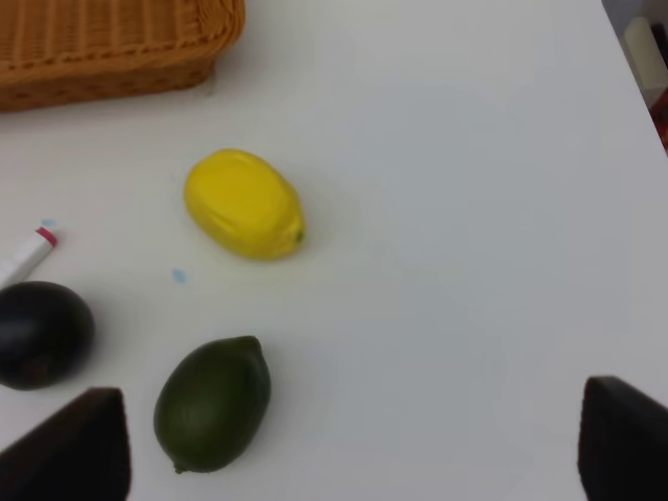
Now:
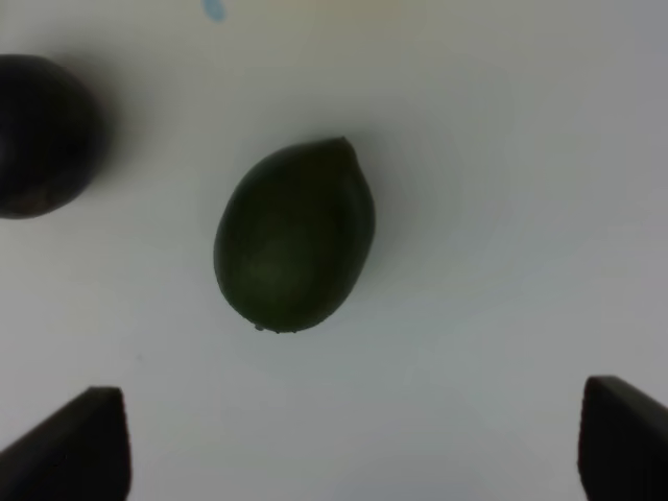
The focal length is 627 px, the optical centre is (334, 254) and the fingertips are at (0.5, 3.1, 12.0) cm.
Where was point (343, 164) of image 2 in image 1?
[250, 345]
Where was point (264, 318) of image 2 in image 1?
[184, 456]
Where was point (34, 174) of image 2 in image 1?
[47, 343]
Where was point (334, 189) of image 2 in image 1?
[242, 355]
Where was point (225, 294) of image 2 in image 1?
[157, 440]
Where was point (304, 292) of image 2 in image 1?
[216, 430]
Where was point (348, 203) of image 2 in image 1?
[251, 364]
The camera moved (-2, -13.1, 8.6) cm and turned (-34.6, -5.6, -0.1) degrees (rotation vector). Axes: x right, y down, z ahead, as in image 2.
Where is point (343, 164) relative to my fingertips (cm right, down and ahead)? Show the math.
In image 1: (250, 345)
Lens distortion: small
With the camera's turn undone = (250, 345) rotated by (34.6, 5.6, 0.1) degrees = (308, -56)
Disparity in y = -56 − 164 = -220 px
Pixels from centre = -56 − 254 = -310 px
Depth = (focal length × move down − pixels from centre × move ahead) ÷ disparity = (627 × (-13.1) − (-310) × 8.6) ÷ (-220) = (-8213.7 − (-2666)) ÷ (-220) = -5547.7 ÷ (-220) = 25.2 cm
Right of the camera = (x − centre x) × depth ÷ focal length = (343 − 334) × 25.2 ÷ 627 = 0.4 cm
Down from the camera = (y − centre y) × depth ÷ focal length = (164 − 254) × 25.2 ÷ 627 = -3.6 cm
From the fingertips = (right, down, depth) − fingertips = (0.4, -3.6, 25.2) − (0.5, 3.1, 12.0) = (-0.1, -6.7, 13.2) cm
If I closed now, would that point be between the fingertips? no
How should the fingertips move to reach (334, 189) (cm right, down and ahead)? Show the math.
In image 1: (242, 355)
Lens distortion: small
With the camera's turn undone = (242, 355) rotated by (34.6, 5.6, 0.1) degrees = (300, -44)
Disparity in y = -44 − 189 = -233 px
Pixels from centre = -44 − 254 = -298 px
Depth = (focal length × move down − pixels from centre × move ahead) ÷ disparity = (627 × (-13.1) − (-298) × 8.6) ÷ (-233) = (-8213.7 − (-2562.8)) ÷ (-233) = -5650.9 ÷ (-233) = 24.3 cm
Right of the camera = (x − centre x) × depth ÷ focal length = (334 − 334) × 24.3 ÷ 627 = 0.0 cm
Down from the camera = (y − centre y) × depth ÷ focal length = (189 − 254) × 24.3 ÷ 627 = -2.5 cm
From the fingertips = (right, down, depth) − fingertips = (0.0, -2.5, 24.3) − (0.5, 3.1, 12.0) = (-0.5, -5.6, 12.3) cm
If I closed now, would that point be between the fingertips? no
